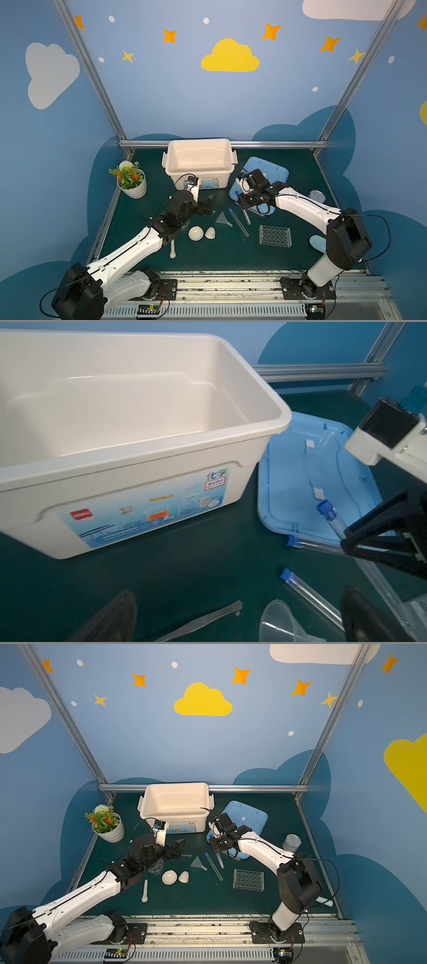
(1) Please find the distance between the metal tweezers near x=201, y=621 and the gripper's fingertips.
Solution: 191 mm.
